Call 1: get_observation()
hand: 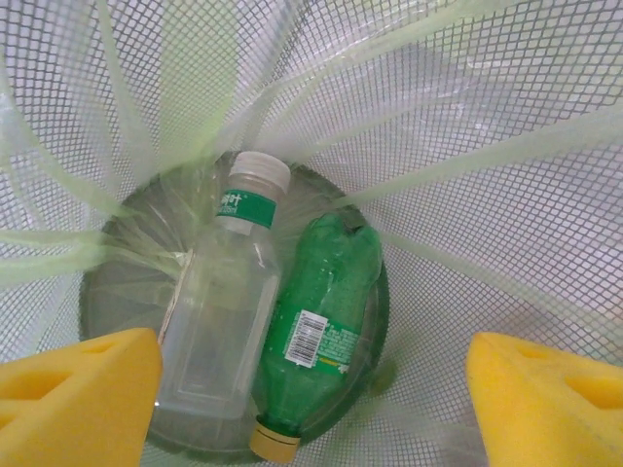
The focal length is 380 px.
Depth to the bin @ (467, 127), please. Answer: 0.15 metres
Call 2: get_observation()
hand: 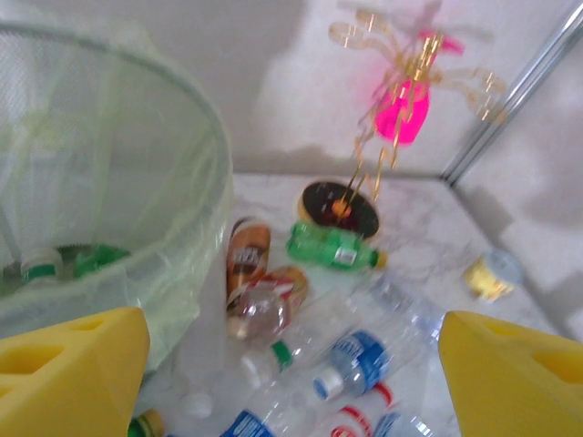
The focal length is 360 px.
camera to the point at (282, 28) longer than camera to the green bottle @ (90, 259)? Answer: Yes
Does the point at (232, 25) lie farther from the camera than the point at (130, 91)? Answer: Yes
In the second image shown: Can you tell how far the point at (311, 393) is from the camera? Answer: 0.43 metres
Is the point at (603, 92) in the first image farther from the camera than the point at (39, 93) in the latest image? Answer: No
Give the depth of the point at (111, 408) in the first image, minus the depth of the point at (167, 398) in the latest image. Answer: -0.31 metres
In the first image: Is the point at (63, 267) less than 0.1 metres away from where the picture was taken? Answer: No
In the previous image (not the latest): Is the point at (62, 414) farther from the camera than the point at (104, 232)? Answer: No
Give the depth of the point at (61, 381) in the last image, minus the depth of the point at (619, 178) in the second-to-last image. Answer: -0.05 metres
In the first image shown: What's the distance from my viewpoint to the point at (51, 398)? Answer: 0.06 metres
